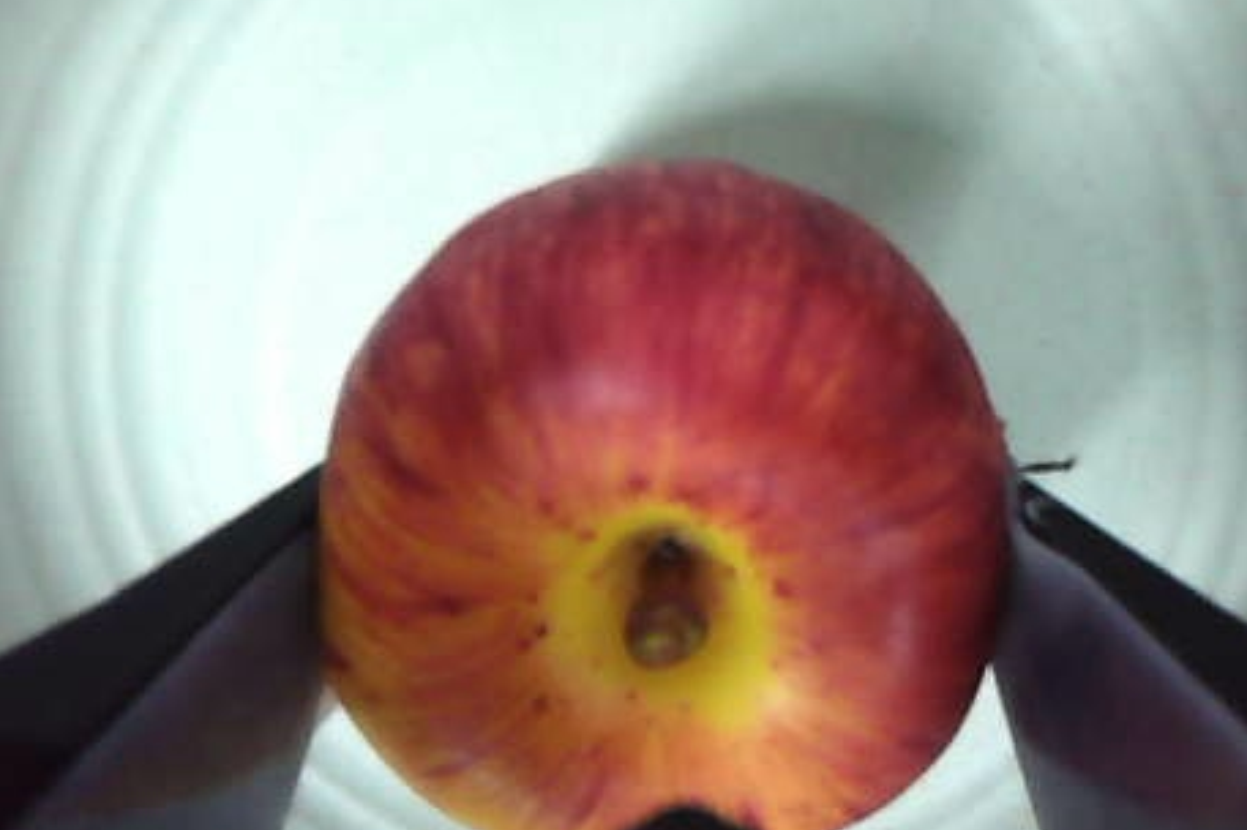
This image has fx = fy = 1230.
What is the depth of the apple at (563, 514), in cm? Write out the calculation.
Physical span ≈ 6.1 cm
Endpoints: (323, 522), (1002, 500)
Apparent span = √((1002 − 323)² + (522 − 500)²) = 679 px
Depth = focal length × physical span ÷ apparent span = 1230 × 6.1 ÷ 679 = 11.1 cm
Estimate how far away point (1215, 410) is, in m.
0.157
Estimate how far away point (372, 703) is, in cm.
11.1
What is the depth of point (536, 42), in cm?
16.9
